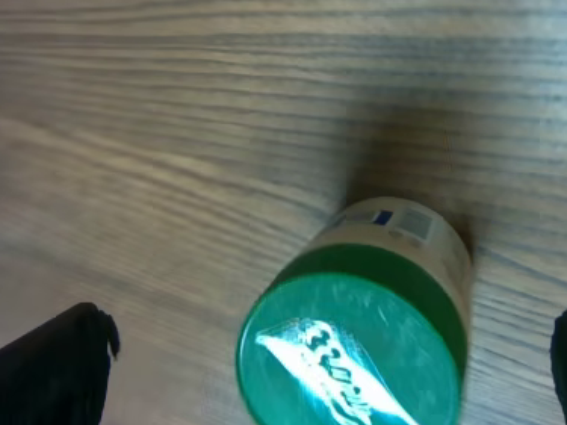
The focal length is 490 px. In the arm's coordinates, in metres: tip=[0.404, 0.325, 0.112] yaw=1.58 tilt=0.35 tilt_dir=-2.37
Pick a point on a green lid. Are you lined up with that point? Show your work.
Green lid: at (351, 357)
Where the gripper would land: (380, 251)
Error right in the picture ≈ -0.005 m
Error up in the picture ≈ -0.024 m
Picture right, in the arm's axes = (cos(yaw), sin(yaw)) = (cos(1.58), sin(1.58)) = (-0.009, 1.000)
Picture up, in the arm's axes = (-sin(yaw), cos(yaw)) = (-1.000, -0.009)
Move = error right * picture right + error up * picture up = -0.005 * (-0.009, 1.000) + (-0.024) * (-1.000, -0.009) = (0.024, -0.005) m
Goal = tip + move = (0.404, 0.325) + (0.024, -0.005) = (0.428, 0.320) m
Distance to move = sqrt(0.024^2 + (-0.005)^2) = 0.025 m
Lined up (within 0.02 m)? 0.025 >= 0.02, so no
